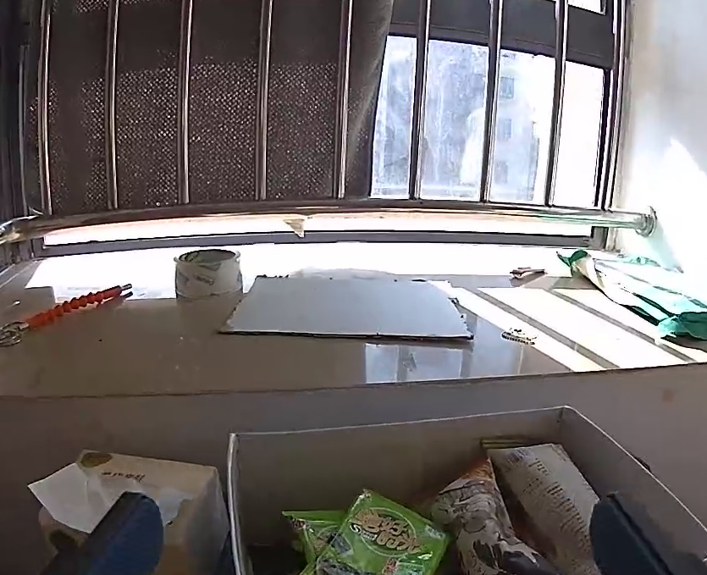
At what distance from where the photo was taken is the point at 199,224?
34.04 inches

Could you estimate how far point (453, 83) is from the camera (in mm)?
827

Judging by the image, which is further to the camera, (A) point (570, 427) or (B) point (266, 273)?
(B) point (266, 273)

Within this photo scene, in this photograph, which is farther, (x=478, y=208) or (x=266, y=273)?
(x=478, y=208)

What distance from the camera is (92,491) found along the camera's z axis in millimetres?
342

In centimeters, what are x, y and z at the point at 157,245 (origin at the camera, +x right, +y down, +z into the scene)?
(-37.0, -8.6, 93.6)

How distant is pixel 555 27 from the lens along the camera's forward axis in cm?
81.3

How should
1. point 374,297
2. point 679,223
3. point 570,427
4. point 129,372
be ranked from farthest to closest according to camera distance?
point 679,223
point 374,297
point 129,372
point 570,427

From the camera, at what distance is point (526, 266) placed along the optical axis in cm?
82.3

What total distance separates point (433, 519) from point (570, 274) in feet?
2.00

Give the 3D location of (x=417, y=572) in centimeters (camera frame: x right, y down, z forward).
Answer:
(3.8, 17.4, 28.4)

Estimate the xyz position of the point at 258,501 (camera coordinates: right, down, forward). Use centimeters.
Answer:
(-7.8, 17.0, 38.9)

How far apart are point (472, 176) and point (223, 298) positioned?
480mm

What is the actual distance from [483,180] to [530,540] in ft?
2.15

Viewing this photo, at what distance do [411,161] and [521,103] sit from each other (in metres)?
0.23

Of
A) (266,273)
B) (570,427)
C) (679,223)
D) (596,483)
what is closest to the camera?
(596,483)

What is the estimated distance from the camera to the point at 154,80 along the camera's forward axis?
0.76 m

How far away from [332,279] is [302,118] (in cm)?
27.9

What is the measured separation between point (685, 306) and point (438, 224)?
522 mm

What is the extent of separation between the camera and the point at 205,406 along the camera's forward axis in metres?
0.44

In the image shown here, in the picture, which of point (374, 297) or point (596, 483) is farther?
point (374, 297)

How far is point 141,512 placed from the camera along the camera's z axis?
0.10 meters

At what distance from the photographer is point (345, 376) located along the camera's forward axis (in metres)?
0.47
